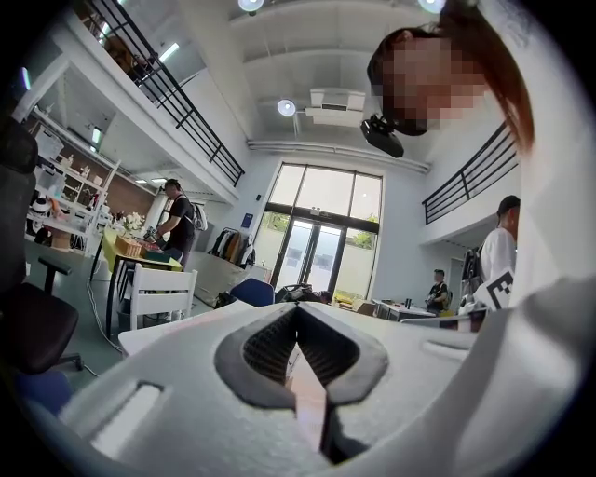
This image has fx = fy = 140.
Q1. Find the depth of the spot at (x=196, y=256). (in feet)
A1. 10.2

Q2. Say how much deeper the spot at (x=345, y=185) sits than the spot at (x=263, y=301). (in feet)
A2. 10.1

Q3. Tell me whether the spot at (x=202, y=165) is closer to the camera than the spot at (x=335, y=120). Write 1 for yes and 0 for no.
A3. 1

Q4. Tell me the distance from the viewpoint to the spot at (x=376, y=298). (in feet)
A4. 10.0

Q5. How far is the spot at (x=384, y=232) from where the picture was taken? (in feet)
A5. 11.3

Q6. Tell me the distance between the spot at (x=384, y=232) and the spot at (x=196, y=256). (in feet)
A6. 16.3

